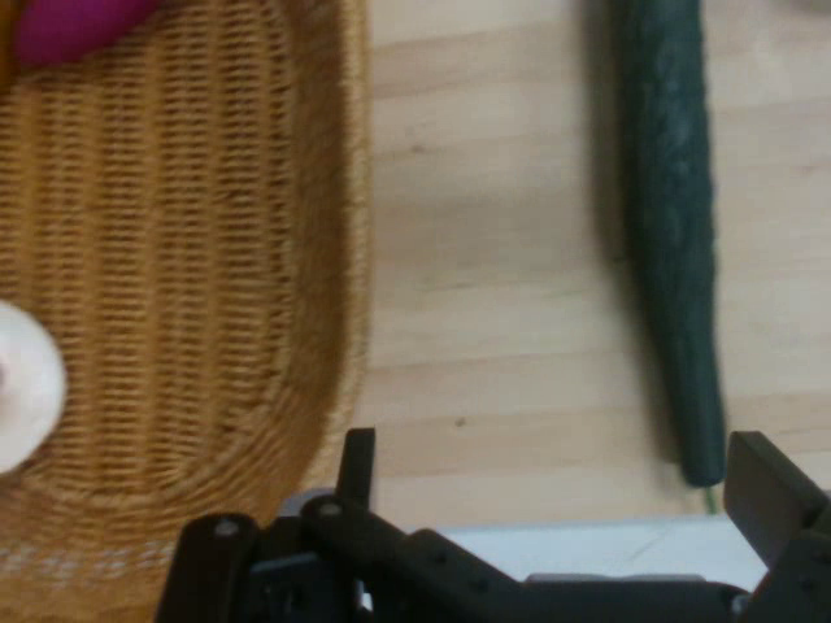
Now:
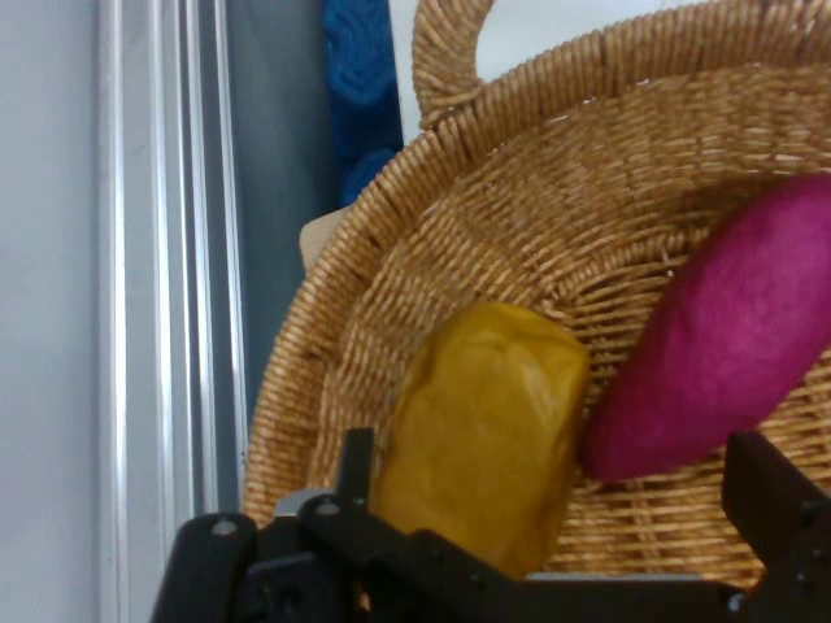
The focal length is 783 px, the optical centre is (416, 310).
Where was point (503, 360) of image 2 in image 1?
out of view
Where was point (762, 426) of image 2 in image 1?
[148, 48]
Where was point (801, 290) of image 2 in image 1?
out of view
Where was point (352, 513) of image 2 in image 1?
on the gripper
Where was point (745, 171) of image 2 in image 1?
out of view
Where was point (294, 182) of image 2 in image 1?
out of view
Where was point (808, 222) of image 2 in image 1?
out of view
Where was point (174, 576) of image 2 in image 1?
on the gripper
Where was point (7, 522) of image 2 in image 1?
out of view
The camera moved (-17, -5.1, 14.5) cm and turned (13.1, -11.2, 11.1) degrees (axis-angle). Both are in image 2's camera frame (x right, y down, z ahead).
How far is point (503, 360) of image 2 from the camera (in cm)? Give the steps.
Match in image 1: out of view, so can't triangulate
Depth ≈ 23.4 cm
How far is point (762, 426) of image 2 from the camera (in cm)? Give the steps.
Match in image 1: (148, 48)
Lens distortion: small
Without the rotation = (148, 48) rotated by (-13.1, 11.2, -11.1) degrees = (293, 280)
Disparity in x = 293 - 762 = -469 px
Pixels from centre = 293 - 416 = -123 px
Depth = (focal length × move right - pixels from centre × move ahead) / disparity = (783 × (-17) - (-123) × 14.5) / (-469) = (-13311 - (-1783.5)) / (-469) = -11527.5 / (-469) = 24.6 cm
